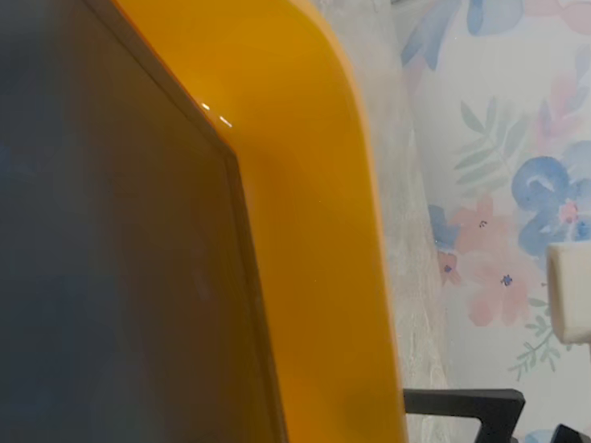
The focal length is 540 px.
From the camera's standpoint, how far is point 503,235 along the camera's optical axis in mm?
597

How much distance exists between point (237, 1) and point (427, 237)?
0.38 m

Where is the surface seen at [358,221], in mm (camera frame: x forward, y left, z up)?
(230, -28, 0)

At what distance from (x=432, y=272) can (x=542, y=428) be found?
9.55 inches

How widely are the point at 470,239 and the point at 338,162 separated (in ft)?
1.41

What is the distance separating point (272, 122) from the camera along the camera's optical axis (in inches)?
9.63

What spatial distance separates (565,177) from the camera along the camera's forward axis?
55.7 cm

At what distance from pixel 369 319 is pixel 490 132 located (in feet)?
1.42

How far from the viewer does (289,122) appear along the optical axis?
0.24m

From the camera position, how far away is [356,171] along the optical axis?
0.23 m

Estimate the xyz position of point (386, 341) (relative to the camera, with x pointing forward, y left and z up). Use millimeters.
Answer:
(223, -39, -47)

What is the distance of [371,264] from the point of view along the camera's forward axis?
227mm

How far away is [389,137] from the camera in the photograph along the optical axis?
488 mm

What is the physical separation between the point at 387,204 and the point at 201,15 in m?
0.28

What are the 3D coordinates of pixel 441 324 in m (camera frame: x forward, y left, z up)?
(0.530, -0.150, -0.098)

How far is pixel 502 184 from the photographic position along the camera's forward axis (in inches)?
23.30

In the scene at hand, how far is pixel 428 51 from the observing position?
0.61m
